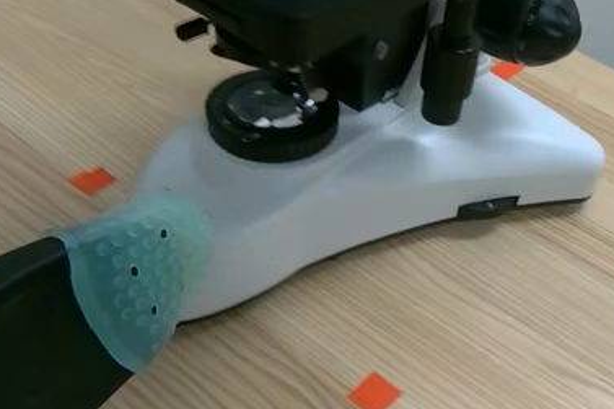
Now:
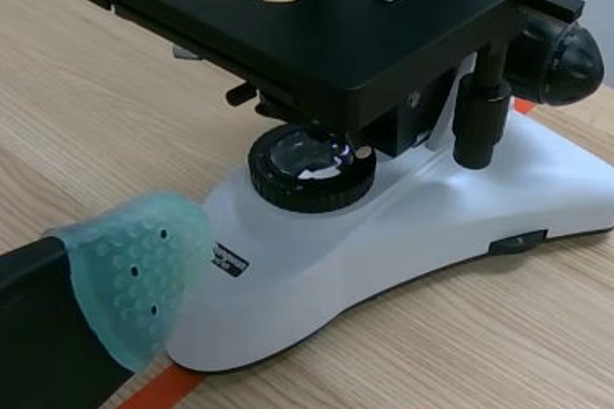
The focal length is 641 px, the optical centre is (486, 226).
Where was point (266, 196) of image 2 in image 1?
[222, 143]
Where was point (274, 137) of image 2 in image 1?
[234, 84]
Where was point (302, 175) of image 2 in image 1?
[259, 122]
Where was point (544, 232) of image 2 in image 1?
[516, 198]
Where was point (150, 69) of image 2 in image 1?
[117, 16]
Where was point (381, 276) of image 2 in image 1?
[342, 234]
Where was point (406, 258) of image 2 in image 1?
[369, 216]
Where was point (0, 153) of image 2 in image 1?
out of view
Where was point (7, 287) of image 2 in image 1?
on the gripper
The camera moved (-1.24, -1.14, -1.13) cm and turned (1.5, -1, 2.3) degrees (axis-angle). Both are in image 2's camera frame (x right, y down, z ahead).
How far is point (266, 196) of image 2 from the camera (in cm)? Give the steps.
In image 1: (222, 143)
Lens distortion: small
Corrected for the turn = (222, 143) rotated by (-1.5, 1, -2.3) degrees = (233, 171)
Parallax in x = 233 - 266 = -33 px
Pixels from centre = 233 - 486 = -253 px
Depth = (focal length * move right - pixels from centre * move ahead) / parallax = (641 * (-1.24) - (-253) * (-1.13)) / (-33) = (-794.84 - 285.89) / (-33) = -1080.73 / (-33) = 32.7 cm
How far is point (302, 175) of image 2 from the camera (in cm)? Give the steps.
In image 1: (259, 122)
Lens distortion: small
Corrected for the turn = (259, 122) rotated by (-1.5, 1, -2.3) degrees = (269, 149)
Parallax in x = 269 - 302 = -33 px
Pixels from centre = 269 - 486 = -217 px
Depth = (focal length * move right - pixels from centre * move ahead) / parallax = (641 * (-1.24) - (-217) * (-1.13)) / (-33) = (-794.84 - 245.21) / (-33) = -1040.05 / (-33) = 31.5 cm
